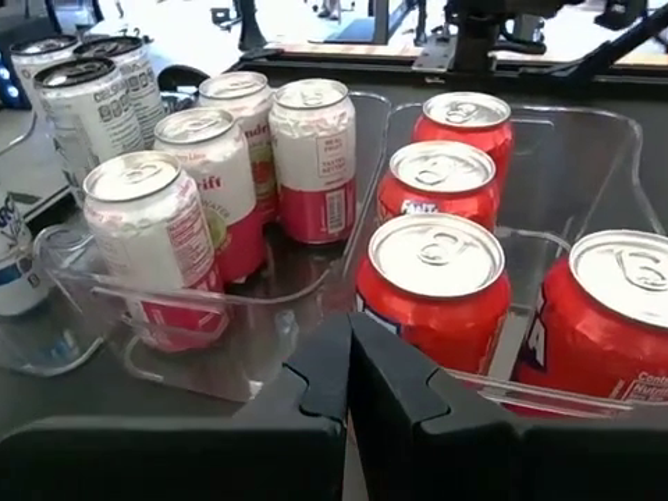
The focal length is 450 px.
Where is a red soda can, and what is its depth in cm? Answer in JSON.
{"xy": [464, 117], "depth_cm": 30.7}
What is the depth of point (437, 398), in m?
0.064
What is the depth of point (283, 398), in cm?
6.4
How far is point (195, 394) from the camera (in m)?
0.304
